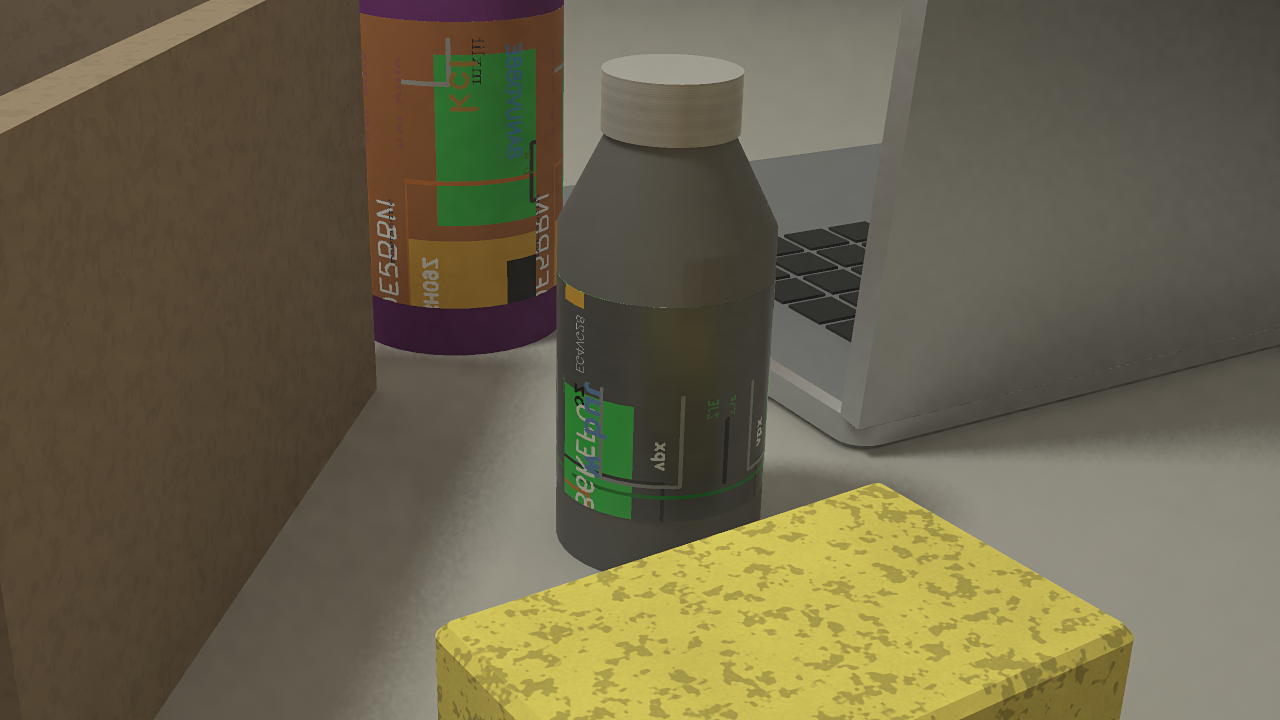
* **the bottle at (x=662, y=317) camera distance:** 318 millimetres
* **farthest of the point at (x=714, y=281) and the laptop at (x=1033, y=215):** the laptop at (x=1033, y=215)
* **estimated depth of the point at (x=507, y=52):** 429 millimetres
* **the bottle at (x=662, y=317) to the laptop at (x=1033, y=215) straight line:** 127 millimetres
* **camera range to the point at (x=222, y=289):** 312 millimetres
